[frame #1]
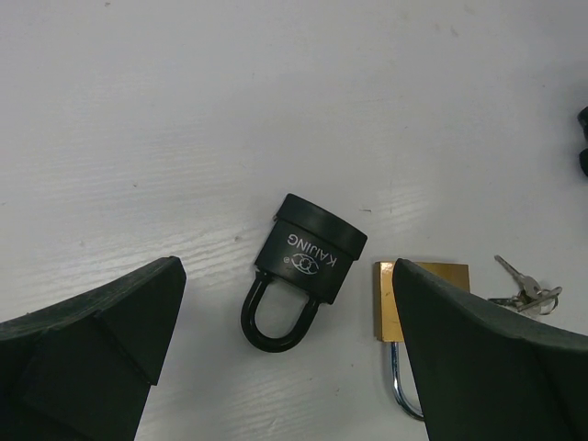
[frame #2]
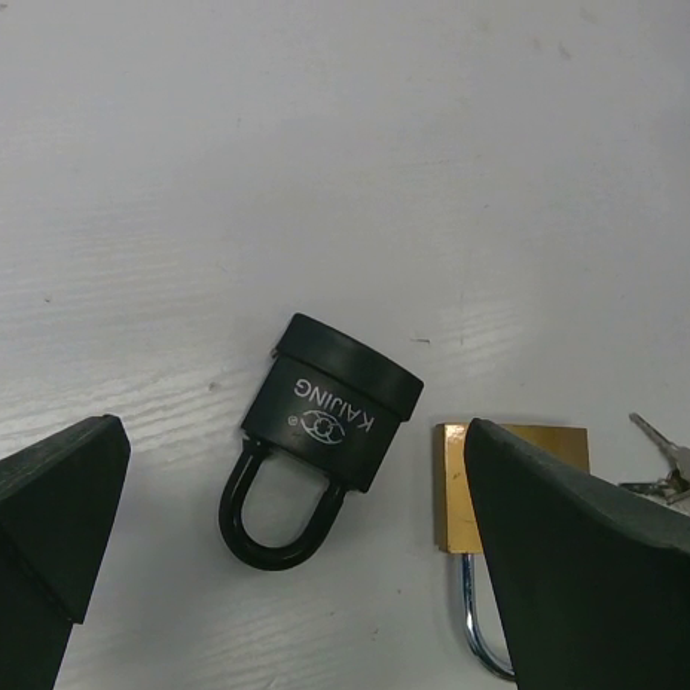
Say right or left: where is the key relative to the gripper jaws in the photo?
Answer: Right.
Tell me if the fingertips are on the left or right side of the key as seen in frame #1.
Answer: Left.
